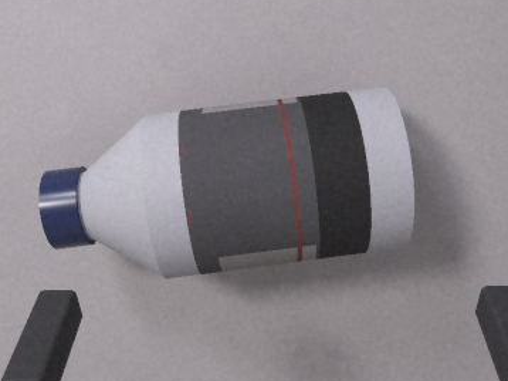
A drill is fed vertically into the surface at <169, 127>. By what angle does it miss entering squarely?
Around 72°.
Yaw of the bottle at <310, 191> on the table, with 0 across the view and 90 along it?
Around 7°.
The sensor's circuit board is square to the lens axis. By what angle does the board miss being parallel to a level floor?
Around 21°.
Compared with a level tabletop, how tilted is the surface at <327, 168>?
Around 26°.
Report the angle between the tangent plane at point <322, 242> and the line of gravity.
Around 62°.
